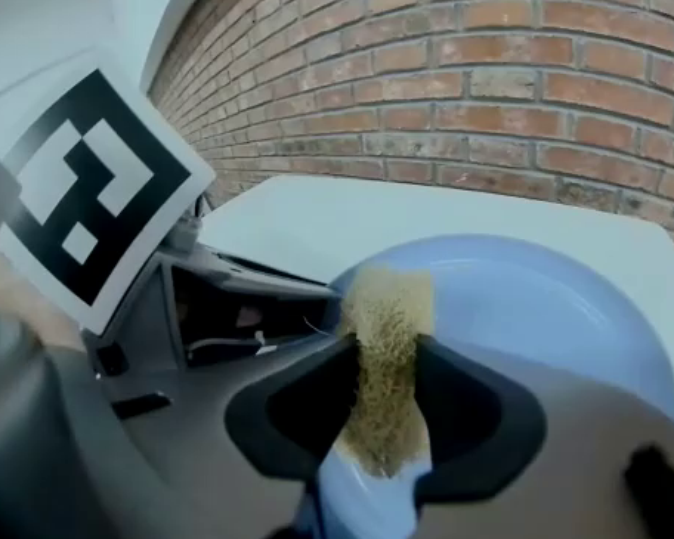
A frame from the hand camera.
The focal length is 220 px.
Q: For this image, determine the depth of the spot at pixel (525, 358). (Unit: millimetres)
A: 125 millimetres.
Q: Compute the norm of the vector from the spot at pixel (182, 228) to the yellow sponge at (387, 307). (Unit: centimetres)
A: 9.4 centimetres.
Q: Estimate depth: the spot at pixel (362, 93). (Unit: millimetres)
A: 385 millimetres.
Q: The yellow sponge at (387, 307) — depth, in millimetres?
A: 107 millimetres.
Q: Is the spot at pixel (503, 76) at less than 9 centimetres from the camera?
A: No.
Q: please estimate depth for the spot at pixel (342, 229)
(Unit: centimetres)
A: 31.6 centimetres.
